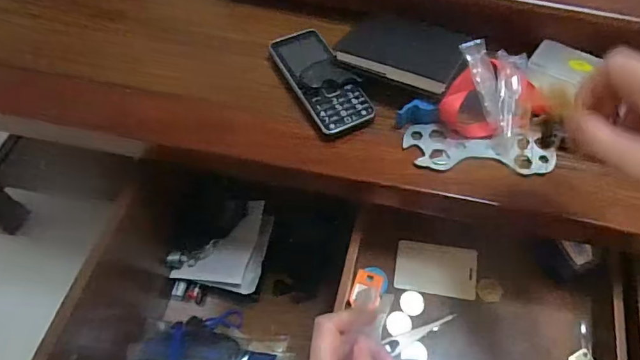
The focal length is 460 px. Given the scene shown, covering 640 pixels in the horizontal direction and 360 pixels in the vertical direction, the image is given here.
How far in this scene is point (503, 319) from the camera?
45.5cm

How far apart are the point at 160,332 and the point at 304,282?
0.606 ft

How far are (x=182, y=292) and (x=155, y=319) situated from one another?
4.3 centimetres

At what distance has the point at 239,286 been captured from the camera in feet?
1.921

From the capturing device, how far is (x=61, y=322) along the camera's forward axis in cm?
44.7

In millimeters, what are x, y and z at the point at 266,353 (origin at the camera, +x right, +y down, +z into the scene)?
(-59, 202, 560)

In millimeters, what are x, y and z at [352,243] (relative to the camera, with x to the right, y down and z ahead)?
(35, 63, 462)

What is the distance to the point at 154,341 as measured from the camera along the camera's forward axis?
22.94 inches

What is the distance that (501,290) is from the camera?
0.465 metres

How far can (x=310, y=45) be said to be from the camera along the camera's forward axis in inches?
17.09

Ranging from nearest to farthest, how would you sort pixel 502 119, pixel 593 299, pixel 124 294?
1. pixel 502 119
2. pixel 593 299
3. pixel 124 294

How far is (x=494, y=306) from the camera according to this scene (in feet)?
1.511

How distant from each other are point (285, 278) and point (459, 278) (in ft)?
0.843

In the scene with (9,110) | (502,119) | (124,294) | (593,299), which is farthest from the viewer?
(124,294)

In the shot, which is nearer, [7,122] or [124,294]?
[7,122]

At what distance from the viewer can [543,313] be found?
0.450 m

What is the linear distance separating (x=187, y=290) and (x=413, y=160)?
37.6cm

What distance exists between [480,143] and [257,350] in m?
0.355

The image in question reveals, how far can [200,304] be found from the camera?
62.5 centimetres

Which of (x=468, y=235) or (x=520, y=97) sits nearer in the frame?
(x=520, y=97)

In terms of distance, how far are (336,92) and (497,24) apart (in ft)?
0.615

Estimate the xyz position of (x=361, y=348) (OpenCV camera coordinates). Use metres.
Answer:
(0.031, 0.116, 0.321)

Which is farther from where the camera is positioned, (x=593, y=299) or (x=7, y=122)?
(x=7, y=122)
